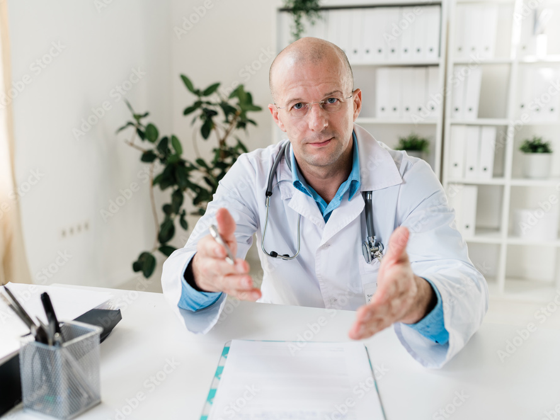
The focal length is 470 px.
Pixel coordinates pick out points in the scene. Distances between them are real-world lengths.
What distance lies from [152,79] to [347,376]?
2962 millimetres

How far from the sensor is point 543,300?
288cm

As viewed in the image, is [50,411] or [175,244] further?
[175,244]

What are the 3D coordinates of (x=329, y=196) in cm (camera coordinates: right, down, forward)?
(15, -4, 144)

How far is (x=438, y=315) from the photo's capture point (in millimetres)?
868

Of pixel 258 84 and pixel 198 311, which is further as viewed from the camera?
pixel 258 84

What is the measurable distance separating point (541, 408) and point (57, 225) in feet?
7.88

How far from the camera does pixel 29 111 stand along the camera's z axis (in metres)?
2.25

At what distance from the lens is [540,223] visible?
2.89 metres

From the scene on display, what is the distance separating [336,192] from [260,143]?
2.18m

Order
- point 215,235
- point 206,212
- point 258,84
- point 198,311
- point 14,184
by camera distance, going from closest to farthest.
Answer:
point 215,235 → point 198,311 → point 206,212 → point 14,184 → point 258,84

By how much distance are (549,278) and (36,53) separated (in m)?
3.37

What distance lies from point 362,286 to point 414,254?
0.24 m

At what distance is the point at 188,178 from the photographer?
285 cm

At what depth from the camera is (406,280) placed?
0.76 meters

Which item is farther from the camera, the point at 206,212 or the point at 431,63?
the point at 431,63

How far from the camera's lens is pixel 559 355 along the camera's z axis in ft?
3.01

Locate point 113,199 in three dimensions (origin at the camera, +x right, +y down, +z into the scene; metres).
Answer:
(-1.07, -0.07, 2.98)

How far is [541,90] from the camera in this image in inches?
108

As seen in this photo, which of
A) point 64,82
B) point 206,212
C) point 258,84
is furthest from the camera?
point 258,84

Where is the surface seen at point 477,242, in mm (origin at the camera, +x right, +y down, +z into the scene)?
(1311, 213, 3113)

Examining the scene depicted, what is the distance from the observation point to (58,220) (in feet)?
8.22

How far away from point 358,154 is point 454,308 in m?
0.64
